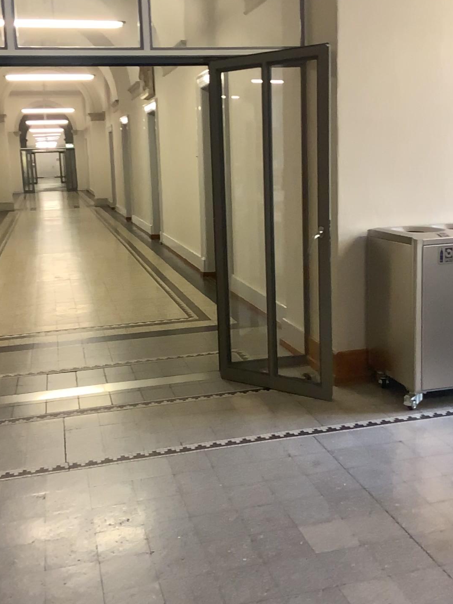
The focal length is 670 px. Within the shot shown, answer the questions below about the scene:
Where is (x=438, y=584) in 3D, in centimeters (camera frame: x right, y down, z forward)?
(73, 98, 243)

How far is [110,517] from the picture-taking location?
2915 mm

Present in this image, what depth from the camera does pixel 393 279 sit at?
4.02m

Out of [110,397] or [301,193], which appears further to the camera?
[301,193]

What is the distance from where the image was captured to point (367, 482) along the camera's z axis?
10.3 ft

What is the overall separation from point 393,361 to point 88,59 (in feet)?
8.60

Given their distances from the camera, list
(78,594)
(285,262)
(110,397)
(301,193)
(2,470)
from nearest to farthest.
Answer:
1. (78,594)
2. (2,470)
3. (110,397)
4. (301,193)
5. (285,262)

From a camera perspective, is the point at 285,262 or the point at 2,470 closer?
the point at 2,470

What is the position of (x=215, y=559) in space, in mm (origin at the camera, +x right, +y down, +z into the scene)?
(-43, 967, 2615)

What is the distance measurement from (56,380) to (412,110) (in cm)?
296

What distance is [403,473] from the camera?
3233 mm

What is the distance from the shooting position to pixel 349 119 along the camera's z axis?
417cm

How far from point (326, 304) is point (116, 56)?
2064 millimetres

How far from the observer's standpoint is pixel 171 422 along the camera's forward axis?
154 inches

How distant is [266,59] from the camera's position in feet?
13.2

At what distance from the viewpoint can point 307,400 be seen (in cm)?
418

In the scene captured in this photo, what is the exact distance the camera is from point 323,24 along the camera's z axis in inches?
165

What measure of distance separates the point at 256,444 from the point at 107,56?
2.47 m

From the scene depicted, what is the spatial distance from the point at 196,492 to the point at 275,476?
39cm

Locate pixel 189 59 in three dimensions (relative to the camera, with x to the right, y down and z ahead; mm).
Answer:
(-230, -1533, 4175)

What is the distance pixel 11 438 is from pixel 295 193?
8.24 feet

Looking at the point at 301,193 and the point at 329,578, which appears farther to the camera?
the point at 301,193

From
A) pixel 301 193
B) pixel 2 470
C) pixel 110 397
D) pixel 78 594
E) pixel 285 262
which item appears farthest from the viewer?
pixel 285 262
